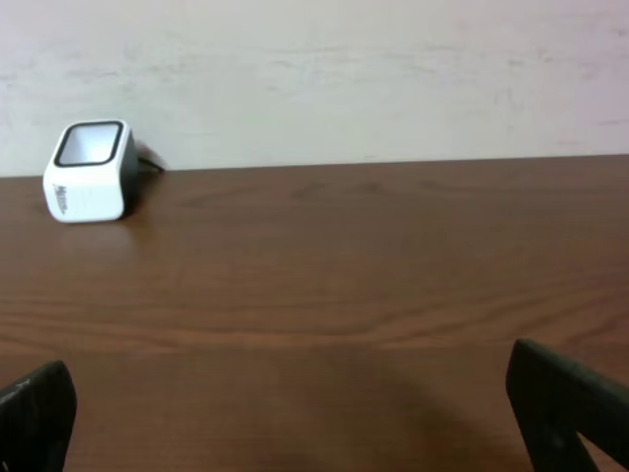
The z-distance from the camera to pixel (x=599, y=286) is 37.8cm.
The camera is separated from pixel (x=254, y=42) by 51.9cm.
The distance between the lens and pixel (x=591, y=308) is 35.4cm.
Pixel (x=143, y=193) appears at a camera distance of 53.8cm.
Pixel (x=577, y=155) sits 62.3cm from the camera.
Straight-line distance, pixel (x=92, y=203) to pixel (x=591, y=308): 49.2cm.
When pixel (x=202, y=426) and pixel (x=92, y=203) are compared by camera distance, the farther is pixel (x=92, y=203).
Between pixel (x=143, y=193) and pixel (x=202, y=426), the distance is 36.3cm.
